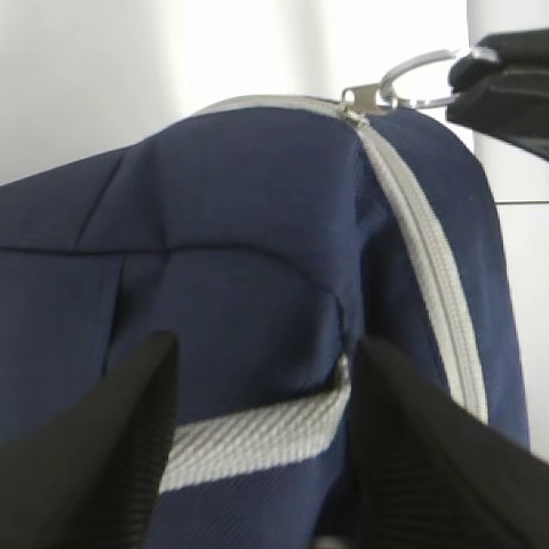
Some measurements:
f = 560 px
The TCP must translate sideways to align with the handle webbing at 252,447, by 0.4 centimetres left.
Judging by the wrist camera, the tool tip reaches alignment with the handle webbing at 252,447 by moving down.
